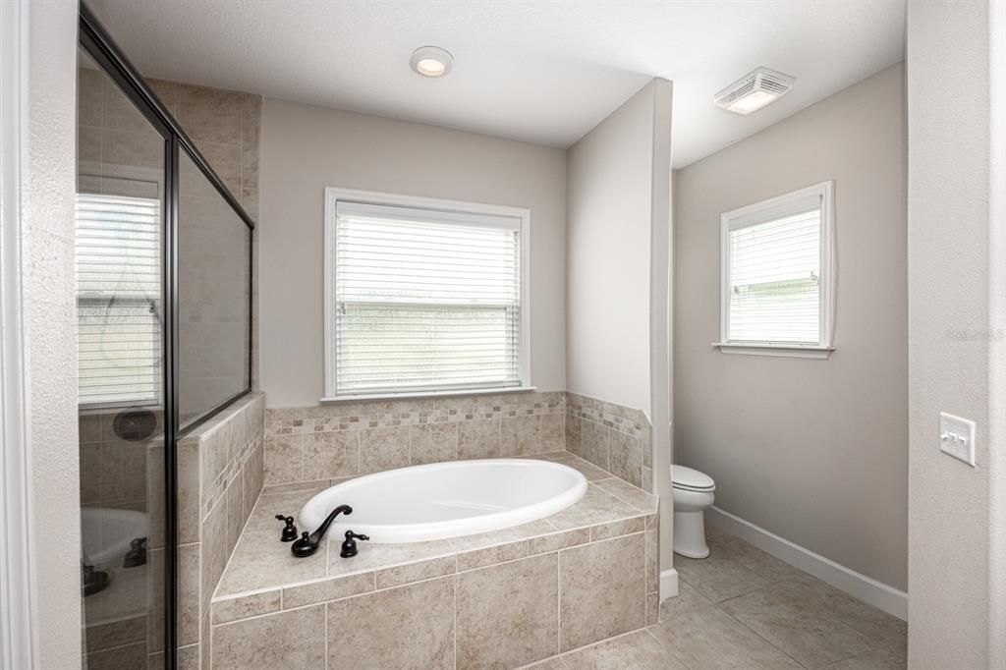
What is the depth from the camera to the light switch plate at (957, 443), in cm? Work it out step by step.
Edges: (941, 412), (973, 467)
Physical span parallel to the image plane ~ 16.5 cm
Span in pixels = sqrt((973 - 941)**2 + (467 - 412)**2) = 64 px
Focal length ~ 450 px
Depth = focal length * physical span / span in pixels = 450 * 16.5 / 64 = 116.0 cm
